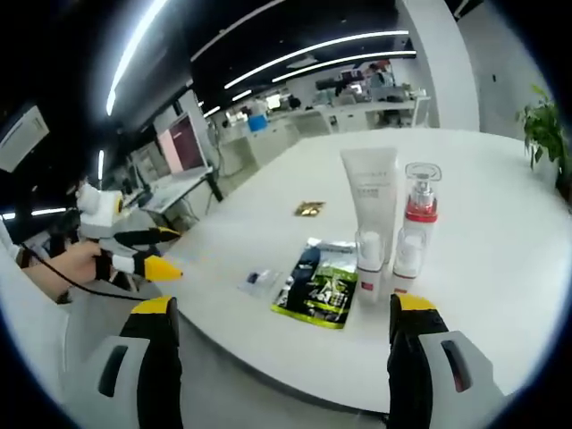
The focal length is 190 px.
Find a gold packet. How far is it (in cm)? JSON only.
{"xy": [309, 208], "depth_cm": 46.5}
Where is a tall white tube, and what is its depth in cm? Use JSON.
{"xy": [371, 201], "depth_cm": 18.7}
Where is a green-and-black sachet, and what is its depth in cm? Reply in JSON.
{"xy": [320, 286], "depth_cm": 26.8}
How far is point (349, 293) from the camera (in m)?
0.241
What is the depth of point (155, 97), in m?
0.478
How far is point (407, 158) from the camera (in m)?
0.522
